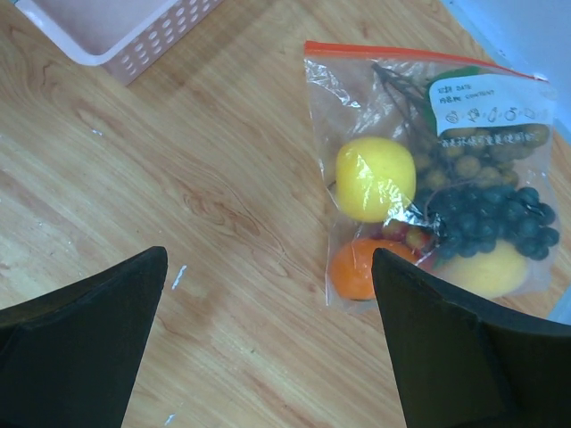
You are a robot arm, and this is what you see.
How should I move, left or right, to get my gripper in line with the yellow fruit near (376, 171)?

right

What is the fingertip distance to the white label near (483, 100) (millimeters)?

roughly 272mm

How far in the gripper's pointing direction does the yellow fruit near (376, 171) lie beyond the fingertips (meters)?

roughly 0.137m

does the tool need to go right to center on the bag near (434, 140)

yes

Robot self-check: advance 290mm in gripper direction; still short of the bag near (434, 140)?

no

